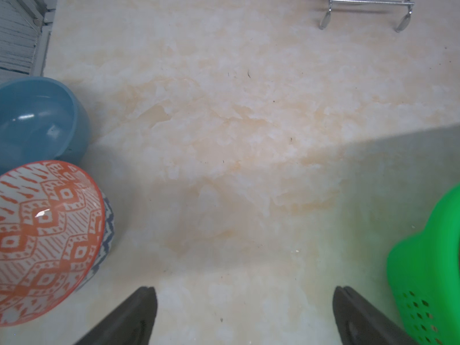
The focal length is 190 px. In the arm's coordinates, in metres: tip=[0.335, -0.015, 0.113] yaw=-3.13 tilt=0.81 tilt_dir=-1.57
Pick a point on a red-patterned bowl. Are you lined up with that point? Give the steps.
Red-patterned bowl: pixel (30, 229)
Where the gripper would land if lowered vertically: (237, 273)
Gap right in the image ≈ -0.192 m
Gap up in the image ≈ 0.037 m
Image right, in the arm's axes = (cos(yaw), sin(yaw)) = (cos(-3.13), sin(-3.13)) = (-1.000, -0.012)
Image up, in the arm's axes = (-sin(yaw), cos(yaw)) = (0.012, -1.000)
Move = gap right × image right + gap up × image up = -0.192 × (-1.000, -0.012) + 0.037 × (0.012, -1.000) = (0.192, -0.035) m
Target = tip + move = (0.335, -0.015) + (0.192, -0.035) = (0.527, -0.050) m
Length of the move = √(0.192² + (-0.035)²) = 0.195 m
Lined up (within 0.02 m)? 0.195 ≥ 0.02, so no
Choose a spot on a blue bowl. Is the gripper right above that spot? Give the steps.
Blue bowl: pixel (26, 124)
Where the gripper would land if lowered vertically: (237, 273)
Gap right in the image ≈ -0.237 m
Gap up in the image ≈ 0.147 m
Image right, in the arm's axes = (cos(yaw), sin(yaw)) = (cos(-3.13), sin(-3.13)) = (-1.000, -0.012)
Image up, in the arm's axes = (-sin(yaw), cos(yaw)) = (0.012, -1.000)
Move = gap right × image right + gap up × image up = -0.237 × (-1.000, -0.012) + 0.147 × (0.012, -1.000) = (0.239, -0.144) m
Target = tip + move = (0.335, -0.015) + (0.239, -0.144) = (0.574, -0.159) m
Length of the move = √(0.239² + (-0.144)²) = 0.279 m
Lined up (within 0.02 m)? 0.279 ≥ 0.02, so no
